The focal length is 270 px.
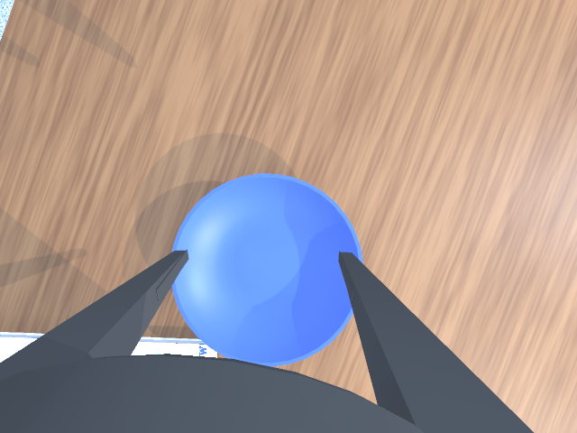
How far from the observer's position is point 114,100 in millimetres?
245

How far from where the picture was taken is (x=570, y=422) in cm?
24.1

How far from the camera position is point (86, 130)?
24.6 centimetres

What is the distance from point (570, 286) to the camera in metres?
0.24

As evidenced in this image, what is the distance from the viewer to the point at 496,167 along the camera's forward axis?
0.24 meters

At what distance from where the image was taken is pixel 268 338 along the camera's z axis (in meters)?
0.23

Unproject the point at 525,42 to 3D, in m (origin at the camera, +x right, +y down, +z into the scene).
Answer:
(0.212, -0.155, 0.238)

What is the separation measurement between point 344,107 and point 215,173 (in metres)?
0.13

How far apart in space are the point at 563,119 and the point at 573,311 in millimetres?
173

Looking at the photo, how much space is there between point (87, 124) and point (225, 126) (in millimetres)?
128

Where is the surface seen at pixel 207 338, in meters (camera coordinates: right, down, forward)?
(-0.065, 0.099, 0.215)

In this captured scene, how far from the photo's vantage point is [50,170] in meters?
0.25

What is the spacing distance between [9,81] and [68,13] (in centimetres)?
8.4

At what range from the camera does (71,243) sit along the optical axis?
0.810 ft
